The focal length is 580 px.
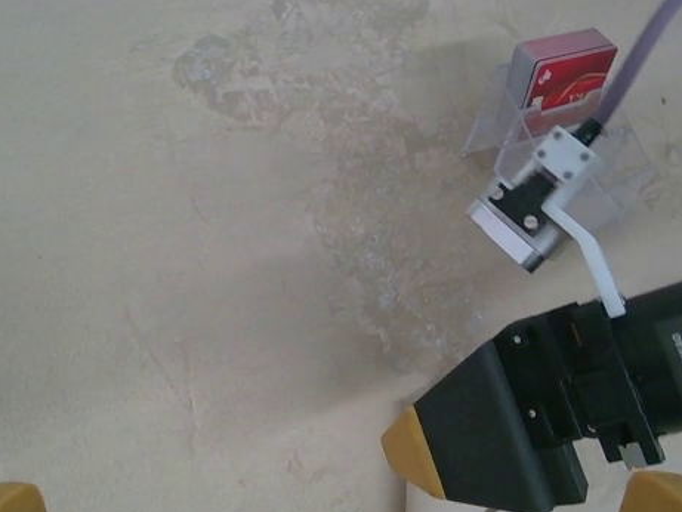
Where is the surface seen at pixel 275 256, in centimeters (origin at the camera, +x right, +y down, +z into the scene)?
(-3.8, 0.1, 33.7)

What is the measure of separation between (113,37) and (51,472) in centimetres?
27.0

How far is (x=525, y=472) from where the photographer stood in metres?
0.187

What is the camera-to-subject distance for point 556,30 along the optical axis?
1.812 feet

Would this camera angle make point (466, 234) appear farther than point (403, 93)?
No

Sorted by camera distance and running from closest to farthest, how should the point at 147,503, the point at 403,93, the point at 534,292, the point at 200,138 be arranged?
the point at 147,503, the point at 200,138, the point at 534,292, the point at 403,93

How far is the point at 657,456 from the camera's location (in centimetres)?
19.1

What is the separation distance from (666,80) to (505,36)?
18.3 cm

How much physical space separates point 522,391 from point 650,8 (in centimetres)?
60.1

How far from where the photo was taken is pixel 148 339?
28.8 cm

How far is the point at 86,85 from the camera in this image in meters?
0.349

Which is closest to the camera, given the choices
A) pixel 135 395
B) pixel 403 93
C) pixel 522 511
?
pixel 522 511

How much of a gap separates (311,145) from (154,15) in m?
0.140

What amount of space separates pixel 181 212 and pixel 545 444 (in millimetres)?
230

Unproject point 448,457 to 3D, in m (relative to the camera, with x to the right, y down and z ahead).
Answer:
(0.038, 0.072, 0.202)

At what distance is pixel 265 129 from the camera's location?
38.0 centimetres

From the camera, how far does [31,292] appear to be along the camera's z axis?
28.0 centimetres

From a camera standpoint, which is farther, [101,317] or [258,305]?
[258,305]

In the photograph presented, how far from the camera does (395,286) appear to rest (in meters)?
0.355

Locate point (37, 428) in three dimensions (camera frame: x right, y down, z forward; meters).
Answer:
(-0.138, 0.078, 0.251)

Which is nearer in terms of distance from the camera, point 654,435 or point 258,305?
point 654,435

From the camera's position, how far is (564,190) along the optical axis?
0.786 ft

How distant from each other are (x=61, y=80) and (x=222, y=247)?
0.143 m
